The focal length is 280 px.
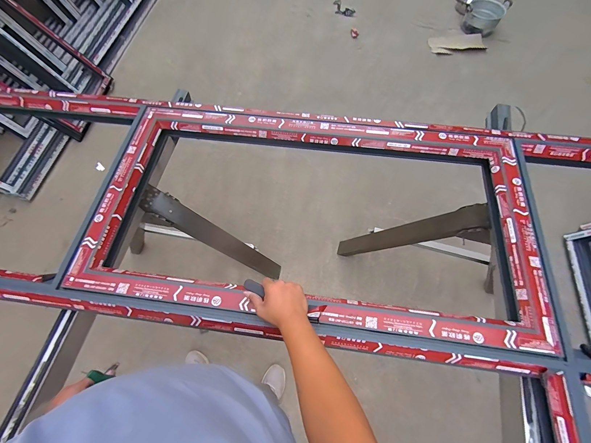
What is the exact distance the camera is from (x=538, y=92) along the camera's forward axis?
6.310ft

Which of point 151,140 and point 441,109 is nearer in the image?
point 151,140

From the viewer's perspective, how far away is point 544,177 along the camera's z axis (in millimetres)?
2100

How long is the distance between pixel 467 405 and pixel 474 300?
479 mm

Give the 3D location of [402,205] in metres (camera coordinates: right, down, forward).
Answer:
(0.742, -0.115, 1.916)

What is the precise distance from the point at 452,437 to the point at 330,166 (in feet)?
4.786

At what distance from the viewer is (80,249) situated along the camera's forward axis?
2.352 ft

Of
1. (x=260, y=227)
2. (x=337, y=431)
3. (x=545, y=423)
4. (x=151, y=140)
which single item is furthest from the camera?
(x=260, y=227)

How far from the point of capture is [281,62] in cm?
218.0

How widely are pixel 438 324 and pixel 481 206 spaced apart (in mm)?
488

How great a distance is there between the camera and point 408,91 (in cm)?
203.2

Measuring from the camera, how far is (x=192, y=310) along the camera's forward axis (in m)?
0.661

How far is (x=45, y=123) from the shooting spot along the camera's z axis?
76.03 inches

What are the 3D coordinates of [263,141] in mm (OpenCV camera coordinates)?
(-106, -265, 912)

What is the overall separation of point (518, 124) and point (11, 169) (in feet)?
10.979

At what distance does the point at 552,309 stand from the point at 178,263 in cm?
155.8

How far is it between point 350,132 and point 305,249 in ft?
2.857

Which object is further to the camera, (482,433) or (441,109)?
(441,109)

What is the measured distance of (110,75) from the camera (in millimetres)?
2164

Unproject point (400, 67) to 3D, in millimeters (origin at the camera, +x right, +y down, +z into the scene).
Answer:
(819, -1201, 2150)

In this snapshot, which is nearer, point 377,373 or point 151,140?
point 151,140

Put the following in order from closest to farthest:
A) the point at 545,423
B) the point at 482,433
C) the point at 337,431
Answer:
the point at 337,431 < the point at 545,423 < the point at 482,433

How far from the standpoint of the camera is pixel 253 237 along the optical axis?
5.362 ft
